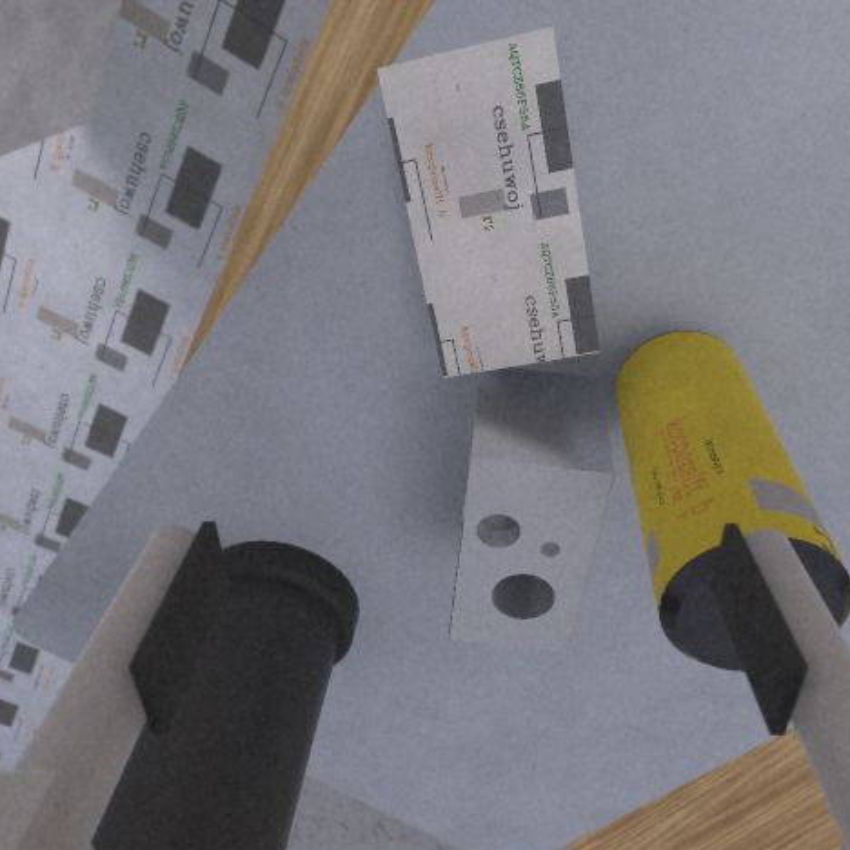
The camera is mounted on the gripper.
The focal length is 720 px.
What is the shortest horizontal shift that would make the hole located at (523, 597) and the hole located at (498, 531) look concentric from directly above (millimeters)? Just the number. 36
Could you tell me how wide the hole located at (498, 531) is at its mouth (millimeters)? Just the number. 17
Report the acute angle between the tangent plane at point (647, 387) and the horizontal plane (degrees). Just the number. 90
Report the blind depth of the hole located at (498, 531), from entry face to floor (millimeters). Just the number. 10
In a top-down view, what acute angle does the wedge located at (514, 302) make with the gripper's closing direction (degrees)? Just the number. 77
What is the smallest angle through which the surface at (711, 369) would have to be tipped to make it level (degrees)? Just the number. 90
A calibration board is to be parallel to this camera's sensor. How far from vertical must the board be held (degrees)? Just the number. 56
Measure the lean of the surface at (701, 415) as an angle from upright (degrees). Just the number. 0
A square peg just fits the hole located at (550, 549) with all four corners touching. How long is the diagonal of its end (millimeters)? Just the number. 8
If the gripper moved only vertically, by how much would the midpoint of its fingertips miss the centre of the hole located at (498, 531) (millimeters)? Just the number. 91
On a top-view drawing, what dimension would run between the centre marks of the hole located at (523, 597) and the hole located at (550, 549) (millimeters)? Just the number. 28
